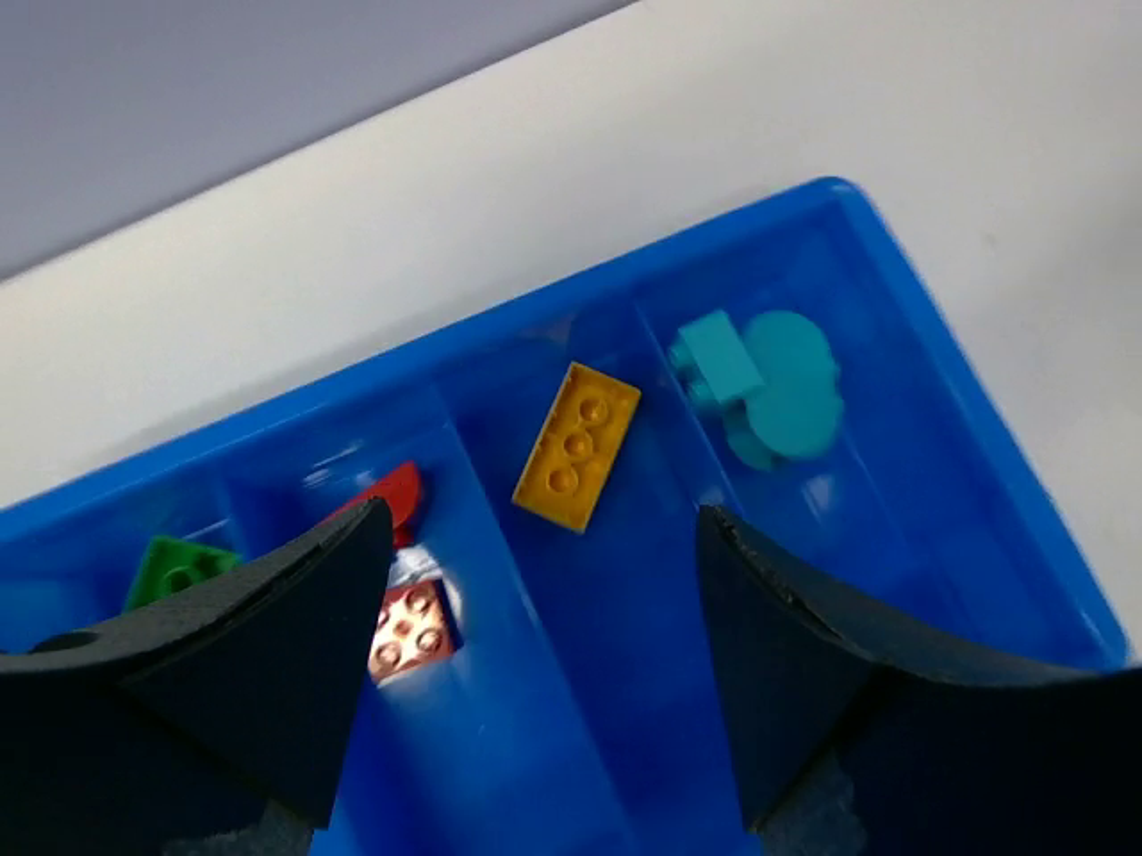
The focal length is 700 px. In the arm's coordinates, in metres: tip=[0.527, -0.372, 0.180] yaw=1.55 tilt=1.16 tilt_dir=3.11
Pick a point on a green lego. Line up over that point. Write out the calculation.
Green lego: at (179, 571)
Where the gripper would land: (539, 573)
Offset right in the image ≈ -0.140 m
Offset up in the image ≈ -0.004 m
Image right, in the arm's axes = (cos(yaw), sin(yaw)) = (cos(1.55), sin(1.55)) = (0.021, 1.000)
Image up, in the arm's axes = (-sin(yaw), cos(yaw)) = (-1.000, 0.021)
Move = offset right · image right + offset up · image up = -0.140 · (0.021, 1.000) + (-0.004) · (-1.000, 0.021) = (0.001, -0.140) m
New position = tip + move = (0.527, -0.372) + (0.001, -0.140) = (0.528, -0.512) m
Length of the move = √(0.001² + (-0.140)²) = 0.140 m
Lined up to begin with (within 0.02 m)? 0.140 ≥ 0.02, so no
